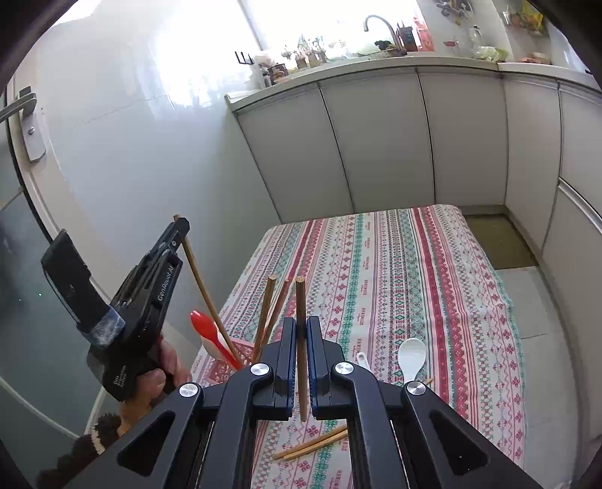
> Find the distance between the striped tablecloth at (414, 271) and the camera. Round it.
About 44 cm.
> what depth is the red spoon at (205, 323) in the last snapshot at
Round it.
About 28 cm.
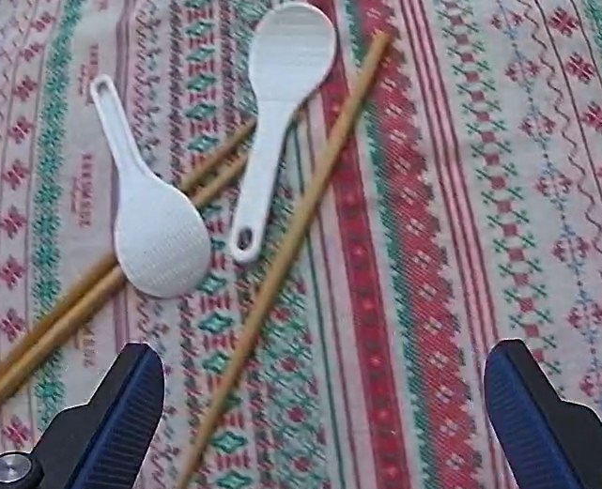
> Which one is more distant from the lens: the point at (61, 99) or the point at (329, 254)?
The point at (61, 99).
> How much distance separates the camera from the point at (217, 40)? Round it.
About 30 cm.
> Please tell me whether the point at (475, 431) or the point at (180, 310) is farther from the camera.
The point at (180, 310).
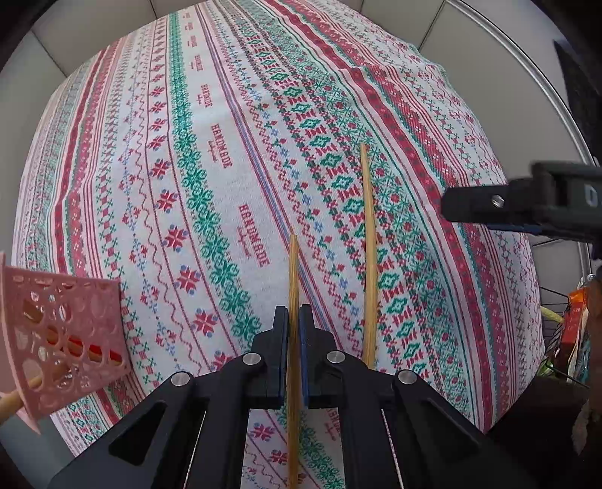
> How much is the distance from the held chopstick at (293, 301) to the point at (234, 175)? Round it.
About 9 cm.
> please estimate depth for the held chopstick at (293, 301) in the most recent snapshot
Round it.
About 12 cm.
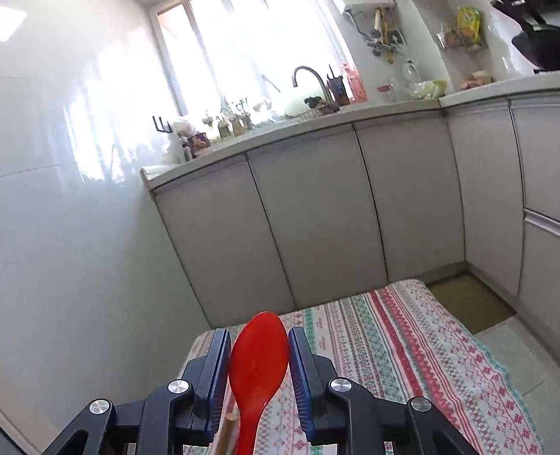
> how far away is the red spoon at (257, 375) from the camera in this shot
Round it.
About 9 cm.
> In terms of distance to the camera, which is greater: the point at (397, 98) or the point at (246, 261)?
The point at (397, 98).
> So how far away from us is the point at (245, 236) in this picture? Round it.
About 103 cm.
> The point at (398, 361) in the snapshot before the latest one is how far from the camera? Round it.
About 13 cm.
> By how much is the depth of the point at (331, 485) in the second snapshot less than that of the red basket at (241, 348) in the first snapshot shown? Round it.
9 cm.
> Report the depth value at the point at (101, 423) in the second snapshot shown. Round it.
About 9 cm.
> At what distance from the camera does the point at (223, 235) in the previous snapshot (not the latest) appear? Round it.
About 14 cm.
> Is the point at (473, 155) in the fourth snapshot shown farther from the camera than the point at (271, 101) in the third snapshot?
Yes.
